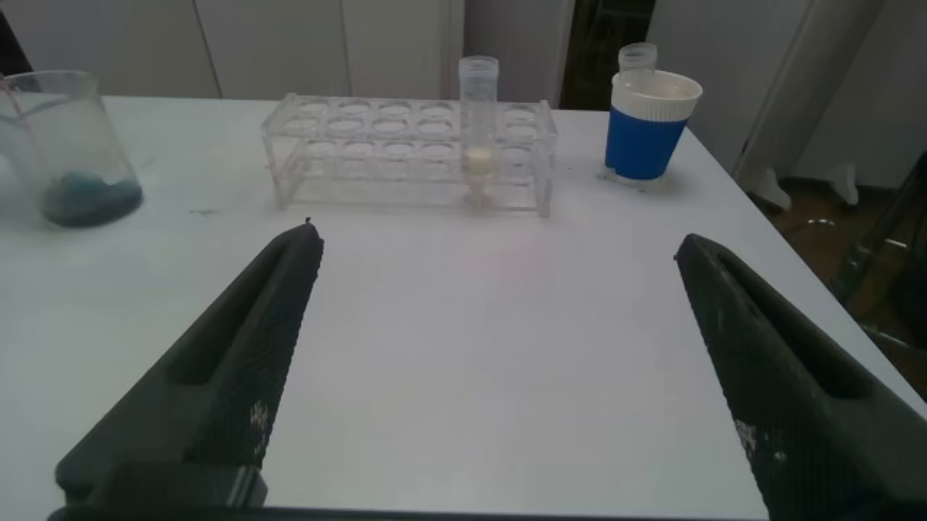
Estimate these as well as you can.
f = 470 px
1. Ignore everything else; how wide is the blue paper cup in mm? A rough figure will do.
61
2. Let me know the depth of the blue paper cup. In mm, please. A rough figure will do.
398
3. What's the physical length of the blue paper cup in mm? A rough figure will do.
100
